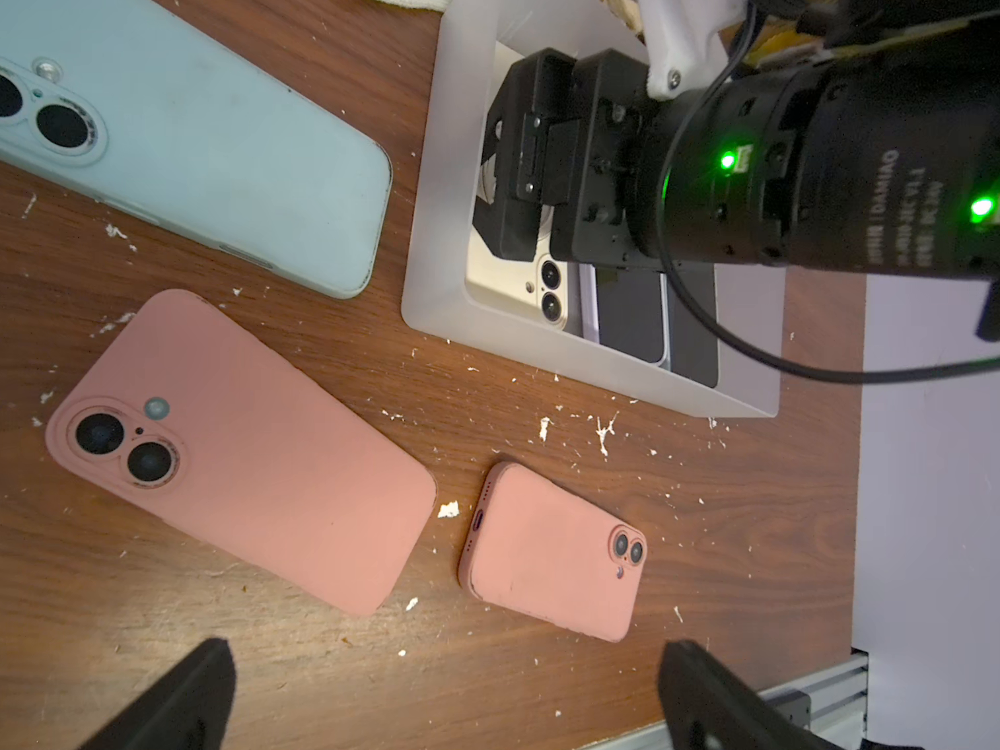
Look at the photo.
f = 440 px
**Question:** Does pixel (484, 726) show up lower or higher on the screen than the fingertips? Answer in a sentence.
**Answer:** Pixel (484, 726) is lower in the 2D image.

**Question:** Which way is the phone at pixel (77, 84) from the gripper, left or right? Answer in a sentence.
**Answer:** To line up with the phone at pixel (77, 84), the gripper must shift left.

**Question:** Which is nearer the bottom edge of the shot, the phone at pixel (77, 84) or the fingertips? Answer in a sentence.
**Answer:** The fingertips are nearer the bottom of the shot than the phone at pixel (77, 84).

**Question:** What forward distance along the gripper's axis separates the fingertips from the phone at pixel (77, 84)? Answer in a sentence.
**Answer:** Projected onto the approach axis, the distance from the fingertips to the phone at pixel (77, 84) comes to 5.0 inches.

